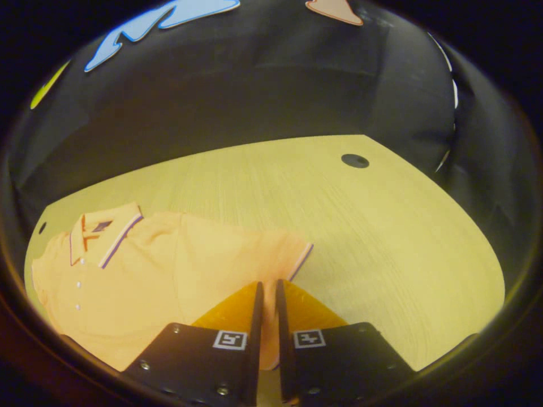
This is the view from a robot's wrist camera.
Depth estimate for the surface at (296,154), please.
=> Approximately 11.8 inches.
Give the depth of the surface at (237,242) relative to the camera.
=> The depth is 7.0 inches.
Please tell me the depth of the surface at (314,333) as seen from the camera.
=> Close to 2.4 inches.
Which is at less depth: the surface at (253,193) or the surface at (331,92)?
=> Pretty sure it's the surface at (253,193).
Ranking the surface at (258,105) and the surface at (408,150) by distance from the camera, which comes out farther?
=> It would be the surface at (408,150).
